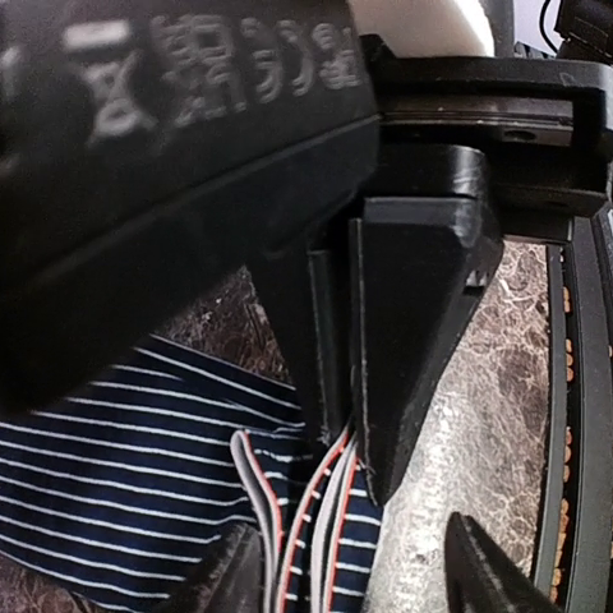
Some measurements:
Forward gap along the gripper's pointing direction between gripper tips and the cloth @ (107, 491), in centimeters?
2.2cm
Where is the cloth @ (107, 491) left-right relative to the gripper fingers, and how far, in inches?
3.1in left
